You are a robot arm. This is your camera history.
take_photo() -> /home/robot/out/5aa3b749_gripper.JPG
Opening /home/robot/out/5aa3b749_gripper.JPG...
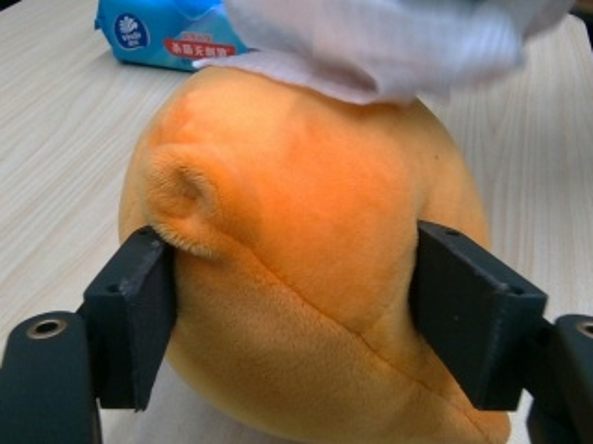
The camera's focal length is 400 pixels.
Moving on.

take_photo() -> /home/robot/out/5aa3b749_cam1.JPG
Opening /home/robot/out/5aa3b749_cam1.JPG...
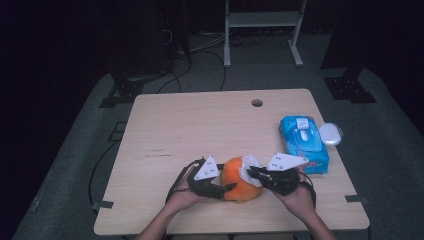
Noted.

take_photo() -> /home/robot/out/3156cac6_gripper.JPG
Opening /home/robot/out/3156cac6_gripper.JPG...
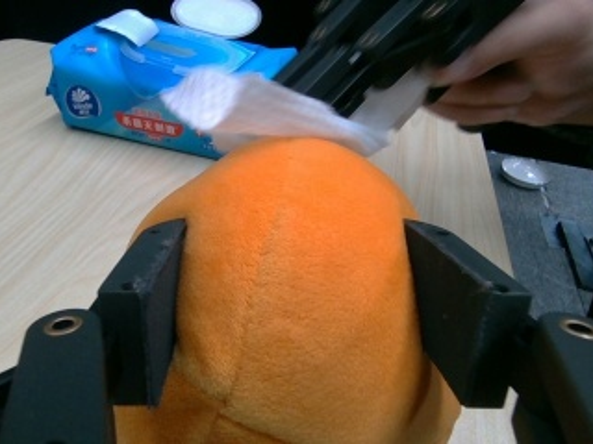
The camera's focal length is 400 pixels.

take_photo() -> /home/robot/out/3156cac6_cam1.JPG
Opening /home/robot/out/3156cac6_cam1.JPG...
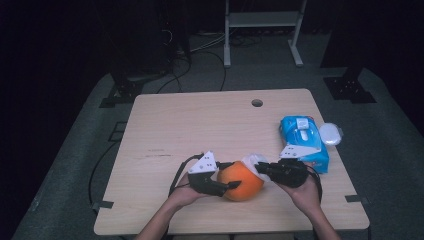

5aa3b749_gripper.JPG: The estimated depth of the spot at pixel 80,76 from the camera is thirty-three centimetres.
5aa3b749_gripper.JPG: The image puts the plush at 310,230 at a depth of eight centimetres.
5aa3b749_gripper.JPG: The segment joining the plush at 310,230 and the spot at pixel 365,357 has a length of three centimetres.
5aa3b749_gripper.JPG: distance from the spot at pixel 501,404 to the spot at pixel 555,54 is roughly thirty-five centimetres
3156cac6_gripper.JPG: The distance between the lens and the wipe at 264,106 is twelve centimetres.
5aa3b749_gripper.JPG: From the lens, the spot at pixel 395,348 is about nine centimetres away.
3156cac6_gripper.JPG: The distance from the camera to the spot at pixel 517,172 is one hundred fifty-six centimetres.
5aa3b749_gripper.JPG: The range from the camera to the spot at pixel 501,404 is eight centimetres.
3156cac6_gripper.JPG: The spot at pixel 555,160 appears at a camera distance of one hundred twenty-eight centimetres.
